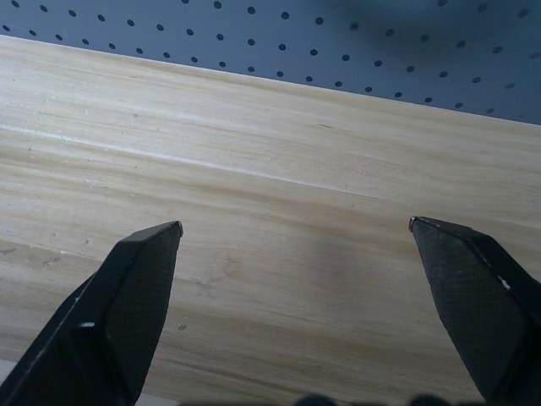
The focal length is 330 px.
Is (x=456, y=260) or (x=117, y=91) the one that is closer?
(x=456, y=260)

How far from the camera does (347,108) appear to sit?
0.26 metres

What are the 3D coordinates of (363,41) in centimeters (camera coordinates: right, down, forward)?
(6.9, -11.5, 23.5)

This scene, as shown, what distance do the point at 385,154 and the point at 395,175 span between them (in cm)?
1.9

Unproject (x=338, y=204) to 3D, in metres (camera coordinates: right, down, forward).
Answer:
(0.045, 0.000, 0.207)

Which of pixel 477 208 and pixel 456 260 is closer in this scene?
pixel 456 260

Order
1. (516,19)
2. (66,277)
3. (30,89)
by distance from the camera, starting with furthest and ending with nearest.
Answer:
(30,89), (516,19), (66,277)

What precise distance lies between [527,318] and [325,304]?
11.5 centimetres

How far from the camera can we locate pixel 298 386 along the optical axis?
151 mm

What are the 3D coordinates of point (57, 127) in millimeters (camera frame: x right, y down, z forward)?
(-145, -53, 230)

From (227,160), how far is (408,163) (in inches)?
4.96

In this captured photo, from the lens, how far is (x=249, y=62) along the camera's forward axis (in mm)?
264

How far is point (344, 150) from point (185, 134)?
0.369 feet

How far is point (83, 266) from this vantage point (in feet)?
0.58

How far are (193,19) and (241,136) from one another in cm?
9.6

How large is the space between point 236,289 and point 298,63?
0.592ft

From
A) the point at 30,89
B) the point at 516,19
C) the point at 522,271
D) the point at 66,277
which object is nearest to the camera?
the point at 522,271

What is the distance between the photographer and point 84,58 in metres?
0.27

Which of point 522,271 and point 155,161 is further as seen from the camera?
point 155,161

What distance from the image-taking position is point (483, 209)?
0.704 feet

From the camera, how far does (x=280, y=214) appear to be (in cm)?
19.9

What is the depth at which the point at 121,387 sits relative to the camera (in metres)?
0.07

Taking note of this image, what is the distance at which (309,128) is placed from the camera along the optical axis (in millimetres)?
246
